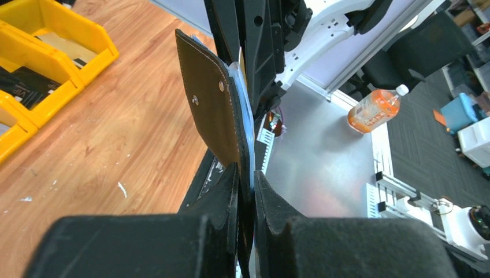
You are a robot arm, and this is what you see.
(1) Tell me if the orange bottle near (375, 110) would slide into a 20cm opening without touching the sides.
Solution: yes
